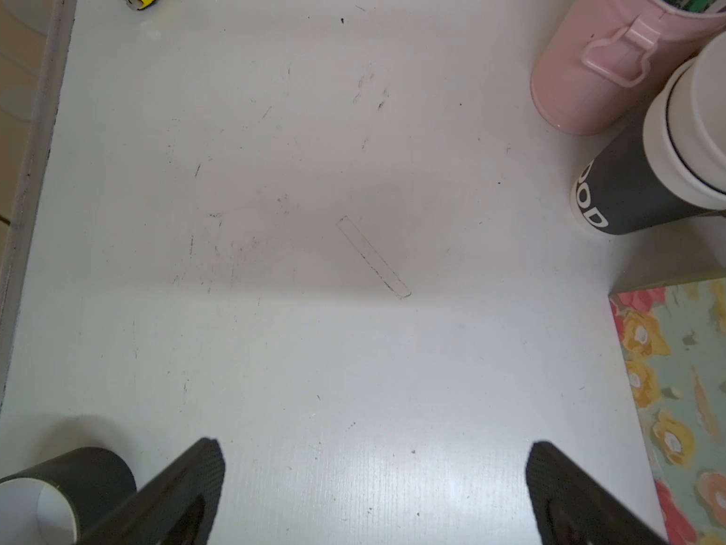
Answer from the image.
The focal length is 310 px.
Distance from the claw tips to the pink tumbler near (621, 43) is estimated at 28.4 centimeters.
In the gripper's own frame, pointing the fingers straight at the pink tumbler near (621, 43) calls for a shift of 16.6 centimeters right and 12.6 centimeters up.
